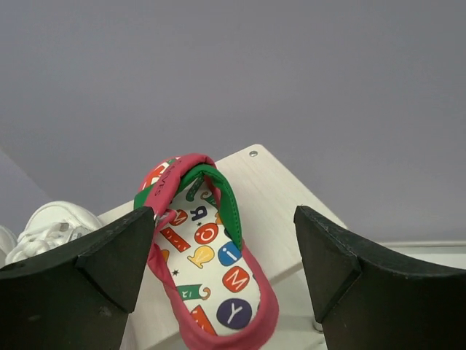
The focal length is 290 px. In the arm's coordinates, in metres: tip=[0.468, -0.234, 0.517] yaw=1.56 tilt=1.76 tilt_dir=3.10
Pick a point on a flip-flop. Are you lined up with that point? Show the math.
Flip-flop: pixel (219, 291)
Going straight down, the gripper lands at: (248, 308)
Offset right in the picture: about -0.023 m
Offset up in the picture: about 0.017 m
Picture right, in the arm's axes = (cos(yaw), sin(yaw)) = (cos(1.56), sin(1.56)) = (0.011, 1.000)
Picture up, in the arm's axes = (-sin(yaw), cos(yaw)) = (-1.000, 0.011)
Move = offset right * picture right + offset up * picture up = -0.023 * (0.011, 1.000) + 0.017 * (-1.000, 0.011) = (-0.017, -0.023) m
Target = tip + move = (0.468, -0.234) + (-0.017, -0.023) = (0.451, -0.257) m
Length of the move = sqrt((-0.017)^2 + (-0.023)^2) = 0.029 m
Lined up (within 0.02 m)? 0.029 >= 0.02, so no
